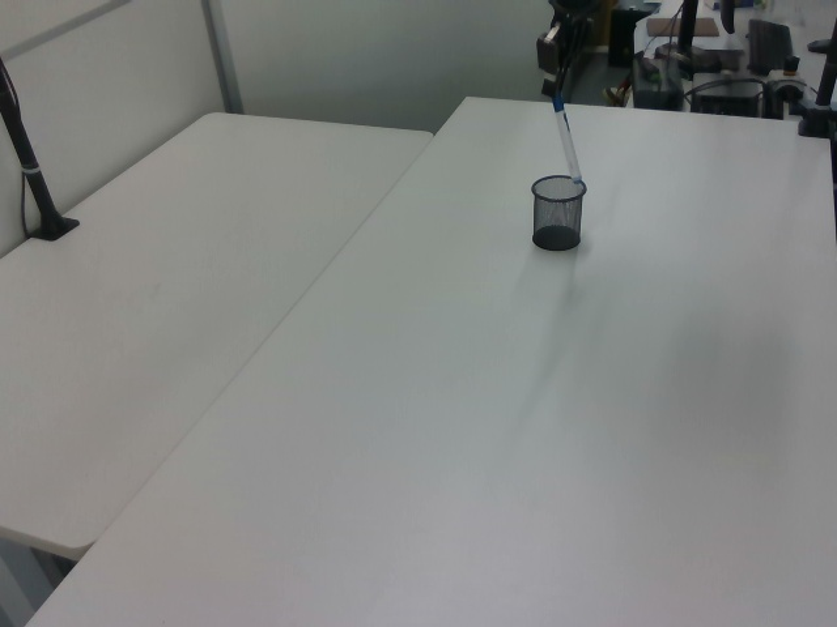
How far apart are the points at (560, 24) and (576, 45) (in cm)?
5.9
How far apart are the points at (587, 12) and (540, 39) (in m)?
0.07
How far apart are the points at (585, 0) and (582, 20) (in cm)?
6.5
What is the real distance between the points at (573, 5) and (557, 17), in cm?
2.6
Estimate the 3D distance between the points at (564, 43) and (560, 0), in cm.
6.1
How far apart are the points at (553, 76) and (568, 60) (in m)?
0.04
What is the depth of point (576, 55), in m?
1.15
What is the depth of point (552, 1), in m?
1.07
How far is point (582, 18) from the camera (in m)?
1.11
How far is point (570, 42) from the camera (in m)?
1.10
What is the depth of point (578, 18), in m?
1.10
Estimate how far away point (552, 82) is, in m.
1.14
